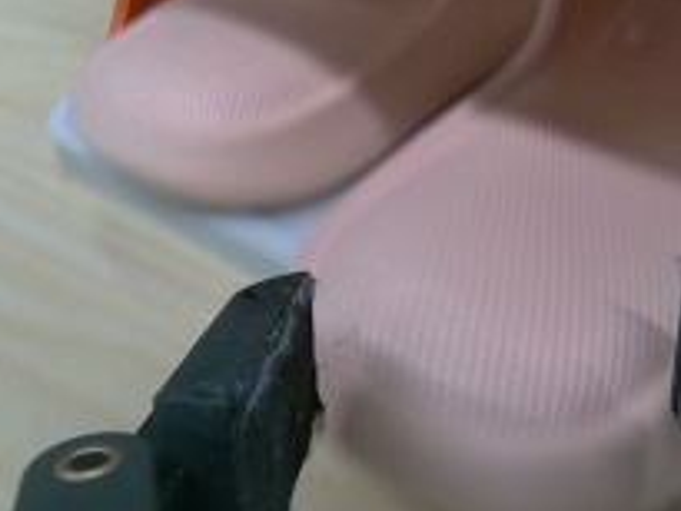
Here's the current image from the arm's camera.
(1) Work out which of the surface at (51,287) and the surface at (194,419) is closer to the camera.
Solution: The surface at (194,419)
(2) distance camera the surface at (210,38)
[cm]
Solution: 20.6 centimetres
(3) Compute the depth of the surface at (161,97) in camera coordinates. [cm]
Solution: 19.5 centimetres
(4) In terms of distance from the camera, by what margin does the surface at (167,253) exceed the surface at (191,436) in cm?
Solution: 13.9 centimetres
